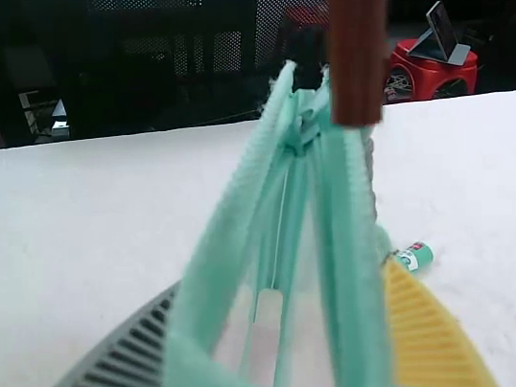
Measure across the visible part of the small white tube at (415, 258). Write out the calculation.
Physical size ≈ 2.1 cm
Endpoints: (409, 246), (421, 268)
Size in the image = √((421 − 409)² + (268 − 246)²) = 25 px
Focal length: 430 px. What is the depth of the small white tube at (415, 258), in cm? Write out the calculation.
Distance = focal length × physical size / size in the image = 430 × 2.1 / 25 = 36.1 cm
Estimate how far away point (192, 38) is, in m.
0.616
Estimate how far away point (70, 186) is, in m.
0.440
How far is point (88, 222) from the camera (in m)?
0.397
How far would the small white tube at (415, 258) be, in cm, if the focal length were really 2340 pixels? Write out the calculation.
Distance = focal length × physical size / size in the image = 2340 × 2.1 / 25 = 196.6 cm
